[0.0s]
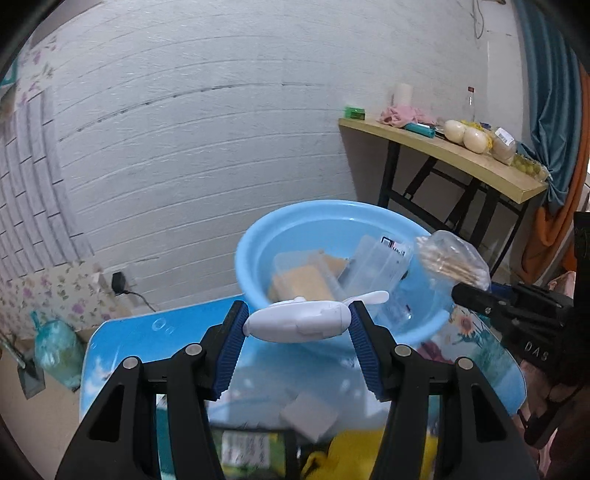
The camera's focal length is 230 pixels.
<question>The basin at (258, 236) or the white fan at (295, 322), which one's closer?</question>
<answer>the white fan</answer>
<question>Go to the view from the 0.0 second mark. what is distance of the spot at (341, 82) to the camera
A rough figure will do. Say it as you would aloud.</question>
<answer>fifty-seven centimetres</answer>
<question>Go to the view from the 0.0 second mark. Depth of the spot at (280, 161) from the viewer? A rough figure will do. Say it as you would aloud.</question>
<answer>sixty-six centimetres</answer>
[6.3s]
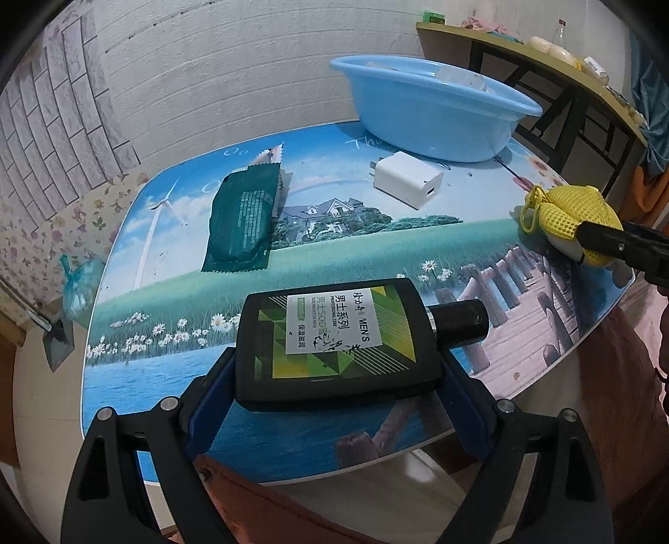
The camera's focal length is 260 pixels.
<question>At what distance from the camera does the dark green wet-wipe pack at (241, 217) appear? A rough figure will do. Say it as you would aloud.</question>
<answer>seventeen centimetres</answer>
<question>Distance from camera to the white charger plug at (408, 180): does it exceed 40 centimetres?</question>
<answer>no</answer>
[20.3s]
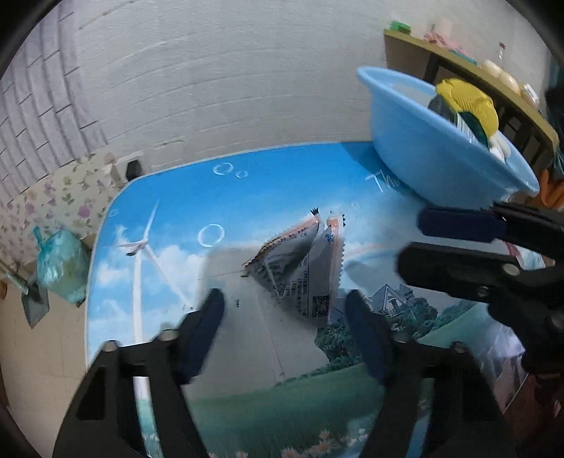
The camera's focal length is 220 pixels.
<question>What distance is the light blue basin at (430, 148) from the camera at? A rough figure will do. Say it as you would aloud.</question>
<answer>fourteen centimetres</answer>
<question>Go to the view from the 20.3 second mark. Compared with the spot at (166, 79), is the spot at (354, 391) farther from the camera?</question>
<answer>no</answer>
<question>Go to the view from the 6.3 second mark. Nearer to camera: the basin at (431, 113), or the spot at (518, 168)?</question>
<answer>the basin at (431, 113)</answer>
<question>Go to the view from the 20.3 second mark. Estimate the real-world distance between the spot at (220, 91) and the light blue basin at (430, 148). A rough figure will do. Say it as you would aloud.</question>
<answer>fifty-six centimetres</answer>
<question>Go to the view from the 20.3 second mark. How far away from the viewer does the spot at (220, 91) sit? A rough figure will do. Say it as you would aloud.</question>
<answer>forty-eight centimetres</answer>
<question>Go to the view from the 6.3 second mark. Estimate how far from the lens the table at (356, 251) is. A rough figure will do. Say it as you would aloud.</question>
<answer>seventeen centimetres</answer>
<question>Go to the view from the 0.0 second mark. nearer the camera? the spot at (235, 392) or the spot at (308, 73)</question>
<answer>the spot at (235, 392)</answer>
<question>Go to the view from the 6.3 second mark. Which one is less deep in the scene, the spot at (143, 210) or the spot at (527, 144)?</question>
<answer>the spot at (143, 210)</answer>
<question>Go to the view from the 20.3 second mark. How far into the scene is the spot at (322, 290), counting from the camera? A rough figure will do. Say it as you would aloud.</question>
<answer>eleven centimetres</answer>
